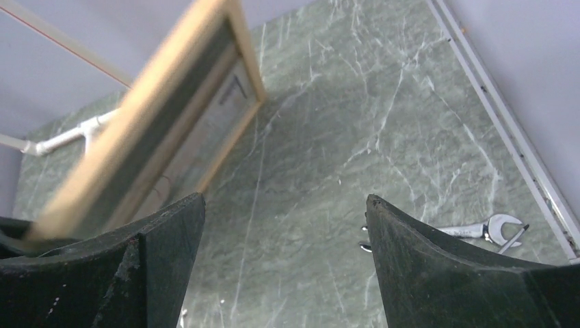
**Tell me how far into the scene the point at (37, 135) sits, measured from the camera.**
approximately 84 centimeters

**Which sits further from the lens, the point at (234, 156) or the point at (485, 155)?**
the point at (234, 156)

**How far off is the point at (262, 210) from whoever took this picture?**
approximately 54 centimeters

